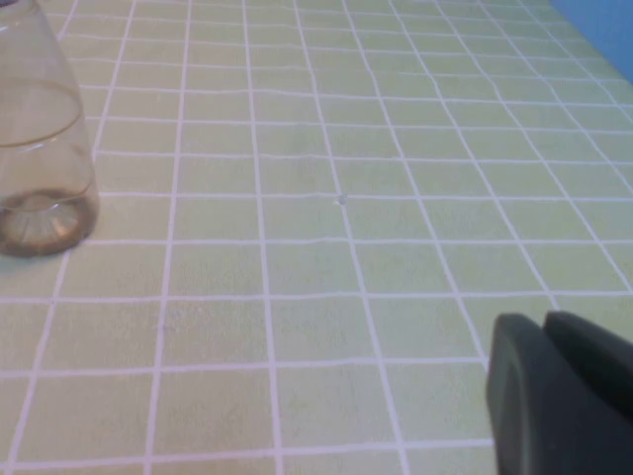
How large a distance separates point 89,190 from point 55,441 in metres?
0.131

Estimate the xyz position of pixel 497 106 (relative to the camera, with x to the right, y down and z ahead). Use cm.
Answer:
(14.2, -11.1, 46.6)

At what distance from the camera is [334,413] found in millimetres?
255

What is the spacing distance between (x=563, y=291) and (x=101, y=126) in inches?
11.82

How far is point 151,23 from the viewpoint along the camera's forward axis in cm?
51.7

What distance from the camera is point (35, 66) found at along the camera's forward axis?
9.88 inches

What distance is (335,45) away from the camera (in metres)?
0.519

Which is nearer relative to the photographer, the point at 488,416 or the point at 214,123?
the point at 488,416

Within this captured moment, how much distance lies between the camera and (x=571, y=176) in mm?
404

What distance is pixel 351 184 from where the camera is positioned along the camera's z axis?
375mm

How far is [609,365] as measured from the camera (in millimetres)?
95

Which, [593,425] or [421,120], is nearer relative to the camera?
[593,425]

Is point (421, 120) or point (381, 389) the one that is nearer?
point (381, 389)

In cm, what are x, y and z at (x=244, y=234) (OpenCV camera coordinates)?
(-3.9, -0.9, 33.2)

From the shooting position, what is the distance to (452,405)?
26.3 cm

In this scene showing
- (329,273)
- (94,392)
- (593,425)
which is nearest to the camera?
(593,425)

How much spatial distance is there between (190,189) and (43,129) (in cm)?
10.3

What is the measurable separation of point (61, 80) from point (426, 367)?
20.8cm

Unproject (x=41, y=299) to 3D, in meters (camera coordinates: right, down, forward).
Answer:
(-0.129, 0.023, 0.285)

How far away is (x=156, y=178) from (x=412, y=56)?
0.876 feet

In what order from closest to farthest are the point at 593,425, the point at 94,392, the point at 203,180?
the point at 593,425, the point at 94,392, the point at 203,180

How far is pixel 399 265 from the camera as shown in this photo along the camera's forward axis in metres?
0.325

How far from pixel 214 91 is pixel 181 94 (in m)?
0.024
